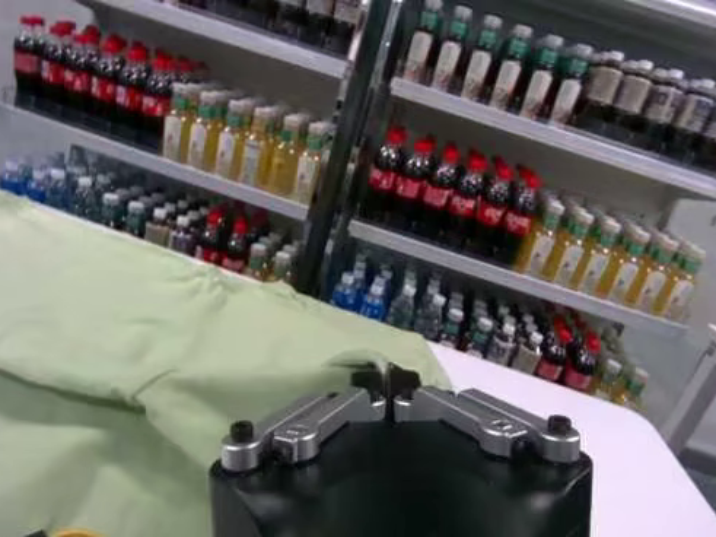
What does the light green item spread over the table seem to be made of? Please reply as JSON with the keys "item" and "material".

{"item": "light green item on the table", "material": "fabric"}

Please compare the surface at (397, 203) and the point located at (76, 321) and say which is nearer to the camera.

The point located at (76, 321), by the look of it.

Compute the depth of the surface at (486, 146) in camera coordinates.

Somewhere near 1.42 meters.

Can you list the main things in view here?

Bottles, shelves, green cloth, white table, gripper

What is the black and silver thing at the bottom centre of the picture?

A robot gripper

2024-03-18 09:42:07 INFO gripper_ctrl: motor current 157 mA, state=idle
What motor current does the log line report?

The log line reports a motor current of 157 mA.

